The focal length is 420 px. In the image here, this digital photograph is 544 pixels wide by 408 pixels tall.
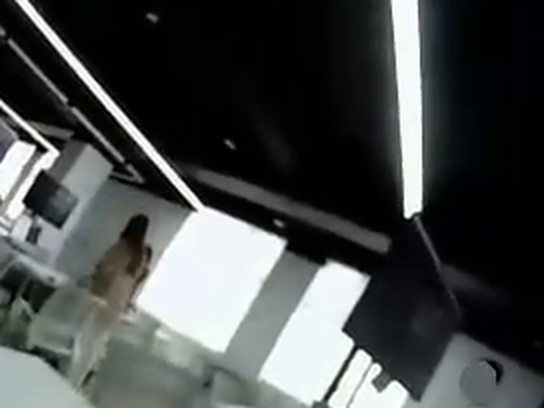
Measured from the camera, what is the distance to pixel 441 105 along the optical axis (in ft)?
8.409

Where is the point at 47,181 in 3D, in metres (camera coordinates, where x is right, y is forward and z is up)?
(-1.991, 3.421, 0.348)

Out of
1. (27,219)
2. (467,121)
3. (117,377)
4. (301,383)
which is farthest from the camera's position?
(301,383)

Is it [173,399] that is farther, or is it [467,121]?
[467,121]

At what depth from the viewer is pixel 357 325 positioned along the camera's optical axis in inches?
36.64

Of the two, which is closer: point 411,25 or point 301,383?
point 411,25

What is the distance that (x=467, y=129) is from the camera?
2587 mm

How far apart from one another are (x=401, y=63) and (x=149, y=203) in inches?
215.87

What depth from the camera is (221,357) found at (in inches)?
202.01

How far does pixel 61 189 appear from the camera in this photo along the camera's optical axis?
11.686 ft

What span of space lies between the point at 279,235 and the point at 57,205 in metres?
3.183

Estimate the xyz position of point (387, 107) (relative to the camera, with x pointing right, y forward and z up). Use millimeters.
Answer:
(788, 2969, 736)

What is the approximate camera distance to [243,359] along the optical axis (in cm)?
507.5

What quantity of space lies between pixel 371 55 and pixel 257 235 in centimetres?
374.9

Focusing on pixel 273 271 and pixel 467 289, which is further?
pixel 273 271

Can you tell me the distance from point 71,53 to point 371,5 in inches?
111.28

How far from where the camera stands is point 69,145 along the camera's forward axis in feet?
20.835

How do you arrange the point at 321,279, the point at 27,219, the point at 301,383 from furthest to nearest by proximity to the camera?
1. the point at 321,279
2. the point at 301,383
3. the point at 27,219

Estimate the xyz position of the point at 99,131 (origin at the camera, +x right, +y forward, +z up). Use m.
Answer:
(-2.492, 5.777, 1.198)

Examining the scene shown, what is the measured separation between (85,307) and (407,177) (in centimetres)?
240.3

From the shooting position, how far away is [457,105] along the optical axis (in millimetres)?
2481

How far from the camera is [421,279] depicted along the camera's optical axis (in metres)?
1.091

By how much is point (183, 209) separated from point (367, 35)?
4521 millimetres
